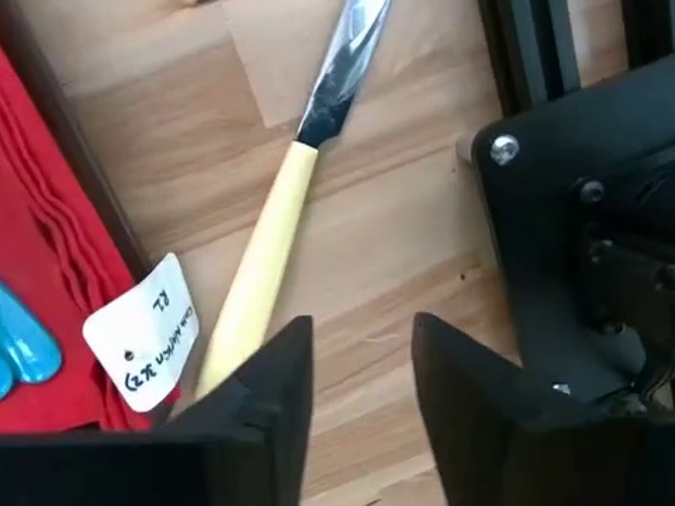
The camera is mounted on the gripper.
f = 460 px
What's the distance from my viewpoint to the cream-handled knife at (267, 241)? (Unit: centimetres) roughly 16.4 cm
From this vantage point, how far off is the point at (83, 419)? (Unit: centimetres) roughly 16.2 cm
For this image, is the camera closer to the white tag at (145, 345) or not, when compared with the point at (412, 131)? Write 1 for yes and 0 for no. 1
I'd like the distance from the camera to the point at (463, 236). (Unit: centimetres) roughly 18.3 cm
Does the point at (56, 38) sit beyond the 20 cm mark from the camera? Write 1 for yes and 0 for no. 0
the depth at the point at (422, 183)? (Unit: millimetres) roughly 175 mm
